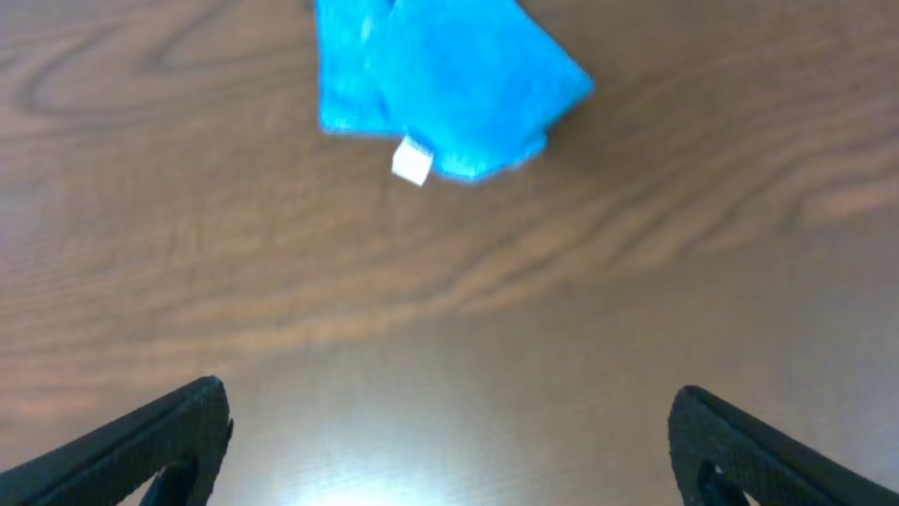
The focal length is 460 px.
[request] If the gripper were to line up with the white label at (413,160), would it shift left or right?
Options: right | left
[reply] left
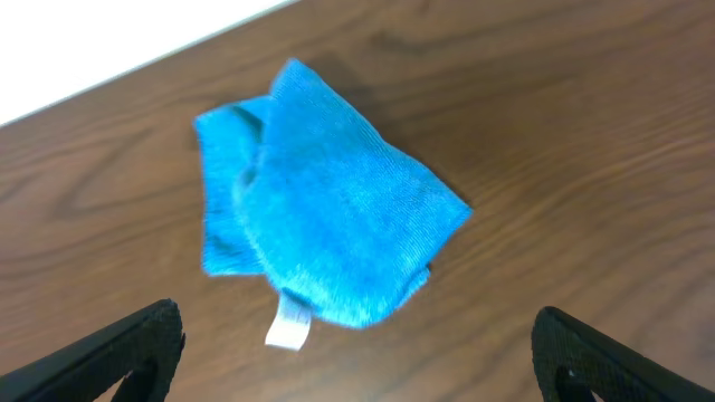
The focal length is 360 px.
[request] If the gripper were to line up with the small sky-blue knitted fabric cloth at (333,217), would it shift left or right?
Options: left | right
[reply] left
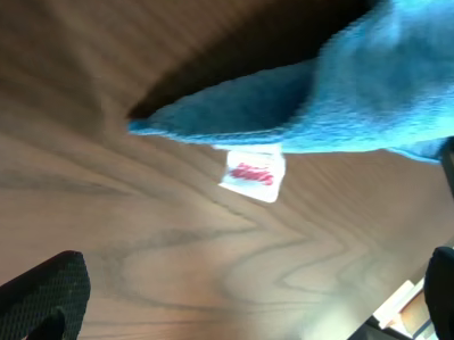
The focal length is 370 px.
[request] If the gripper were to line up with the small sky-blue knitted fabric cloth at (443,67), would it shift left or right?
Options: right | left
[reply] right
